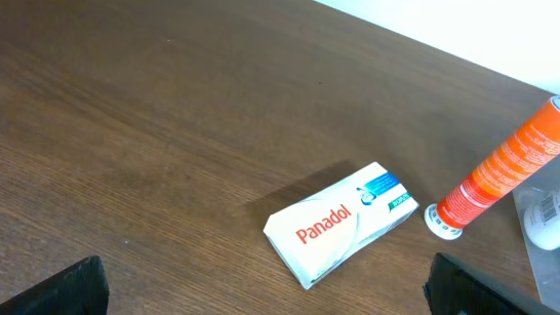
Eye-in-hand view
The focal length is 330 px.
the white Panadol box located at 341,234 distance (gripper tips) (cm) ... 15
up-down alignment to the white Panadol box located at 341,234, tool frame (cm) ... 8 down
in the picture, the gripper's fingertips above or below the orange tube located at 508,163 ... below
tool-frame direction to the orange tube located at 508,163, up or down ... down
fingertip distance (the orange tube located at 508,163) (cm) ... 21
